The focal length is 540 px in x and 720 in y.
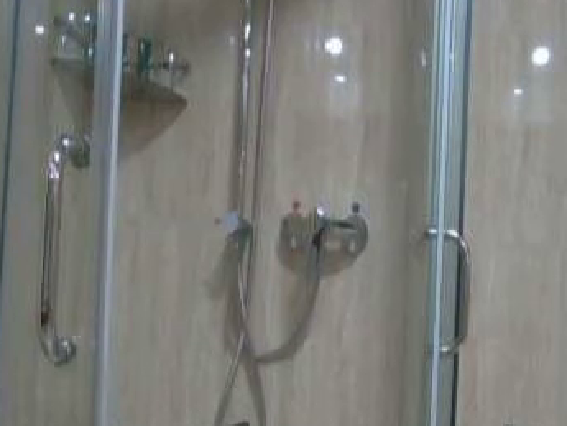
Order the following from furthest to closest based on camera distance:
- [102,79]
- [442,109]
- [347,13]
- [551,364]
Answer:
[347,13]
[551,364]
[442,109]
[102,79]

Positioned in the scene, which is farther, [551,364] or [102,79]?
[551,364]

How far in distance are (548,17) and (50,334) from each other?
123.7cm

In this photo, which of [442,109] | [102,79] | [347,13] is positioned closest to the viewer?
[102,79]

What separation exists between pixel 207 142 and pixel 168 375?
44.5cm

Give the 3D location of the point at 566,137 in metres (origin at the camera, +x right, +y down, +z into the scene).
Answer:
(0.699, -0.142, 1.254)

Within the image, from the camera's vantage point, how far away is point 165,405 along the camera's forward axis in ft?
4.409

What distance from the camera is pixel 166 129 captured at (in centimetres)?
141.5

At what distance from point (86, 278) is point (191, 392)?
2.712ft

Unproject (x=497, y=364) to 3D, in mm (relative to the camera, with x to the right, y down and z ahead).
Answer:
(518, 272, 1227)

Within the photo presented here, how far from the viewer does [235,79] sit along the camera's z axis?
139.9cm

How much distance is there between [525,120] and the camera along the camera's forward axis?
4.180ft

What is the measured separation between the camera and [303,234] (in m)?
1.285

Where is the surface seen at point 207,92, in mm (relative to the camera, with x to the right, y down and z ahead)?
(-181, -226, 1407)

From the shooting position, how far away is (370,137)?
4.380 ft

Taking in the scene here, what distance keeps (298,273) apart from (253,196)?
0.182 m

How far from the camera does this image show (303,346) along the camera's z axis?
1.305 metres

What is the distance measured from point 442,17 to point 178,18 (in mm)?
752

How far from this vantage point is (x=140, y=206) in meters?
1.406

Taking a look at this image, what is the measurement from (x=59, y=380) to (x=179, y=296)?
0.810m

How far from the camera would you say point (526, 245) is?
1244mm

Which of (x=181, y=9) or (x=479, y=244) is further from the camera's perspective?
(x=181, y=9)
